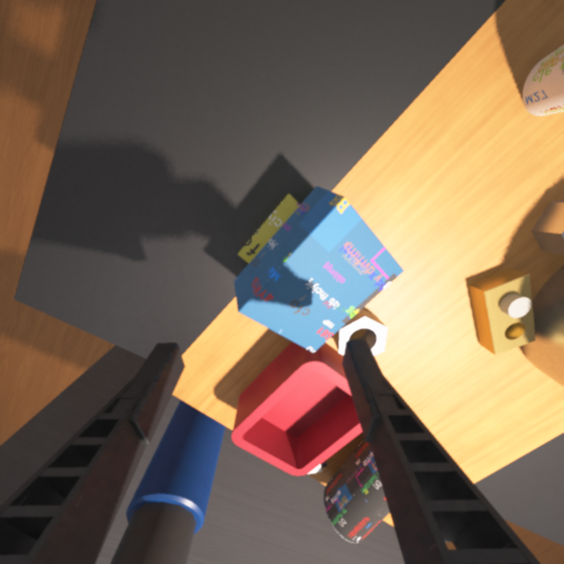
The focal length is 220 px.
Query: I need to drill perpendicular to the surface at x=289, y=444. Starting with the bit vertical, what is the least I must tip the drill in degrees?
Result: 90°
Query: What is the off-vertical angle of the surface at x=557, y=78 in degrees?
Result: 7°
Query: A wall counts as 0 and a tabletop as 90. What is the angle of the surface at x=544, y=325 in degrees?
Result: 4°
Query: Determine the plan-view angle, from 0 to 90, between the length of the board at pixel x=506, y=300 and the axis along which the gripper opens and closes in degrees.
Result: 66°
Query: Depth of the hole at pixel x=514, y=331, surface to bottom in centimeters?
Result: 1 centimeter
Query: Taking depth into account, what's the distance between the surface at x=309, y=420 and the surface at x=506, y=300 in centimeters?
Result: 20 centimeters
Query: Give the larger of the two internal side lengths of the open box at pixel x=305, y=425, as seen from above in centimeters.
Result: 9 centimeters
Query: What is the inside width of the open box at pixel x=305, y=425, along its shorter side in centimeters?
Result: 7 centimeters
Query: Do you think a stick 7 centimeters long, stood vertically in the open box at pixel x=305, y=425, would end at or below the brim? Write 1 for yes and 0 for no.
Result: 0
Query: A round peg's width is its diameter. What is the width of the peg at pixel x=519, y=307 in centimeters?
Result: 2 centimeters
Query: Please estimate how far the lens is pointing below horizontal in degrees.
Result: 71°
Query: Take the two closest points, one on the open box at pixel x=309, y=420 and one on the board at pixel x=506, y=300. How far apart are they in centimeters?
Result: 11 centimeters
